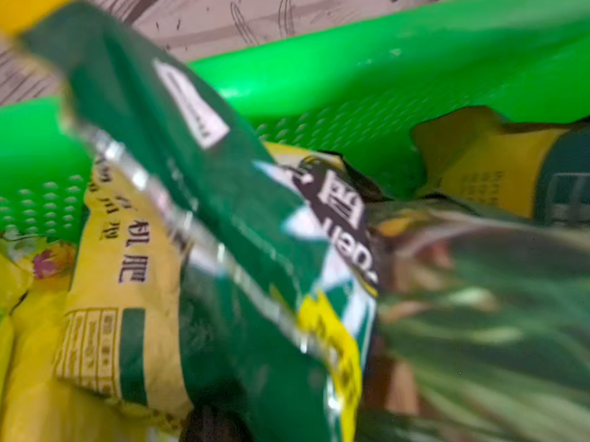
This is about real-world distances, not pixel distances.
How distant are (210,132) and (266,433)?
0.05 m

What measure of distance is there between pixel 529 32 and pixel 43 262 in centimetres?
16.7

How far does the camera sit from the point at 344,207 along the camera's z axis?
8.9 cm

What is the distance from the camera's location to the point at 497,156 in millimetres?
155

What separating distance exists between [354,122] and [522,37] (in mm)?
55

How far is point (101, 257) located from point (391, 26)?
99mm

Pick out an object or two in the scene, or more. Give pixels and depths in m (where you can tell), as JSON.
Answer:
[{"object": "yellow bag", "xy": [116, 293], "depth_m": 0.086}, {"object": "green bag", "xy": [219, 162]}]

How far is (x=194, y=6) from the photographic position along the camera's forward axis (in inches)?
7.33

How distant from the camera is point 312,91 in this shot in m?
0.11

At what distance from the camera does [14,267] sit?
10.1 cm

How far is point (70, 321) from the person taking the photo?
0.277 feet

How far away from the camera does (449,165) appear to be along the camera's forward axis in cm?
17.9

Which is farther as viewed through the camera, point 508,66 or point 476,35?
point 508,66

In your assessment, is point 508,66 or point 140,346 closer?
point 140,346

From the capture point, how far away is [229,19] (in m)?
0.19

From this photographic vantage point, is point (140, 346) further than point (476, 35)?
No

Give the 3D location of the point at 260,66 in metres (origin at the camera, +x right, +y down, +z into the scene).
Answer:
(-0.010, -0.039, 0.102)

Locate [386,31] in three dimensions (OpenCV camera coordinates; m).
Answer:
(0.024, -0.050, 0.115)
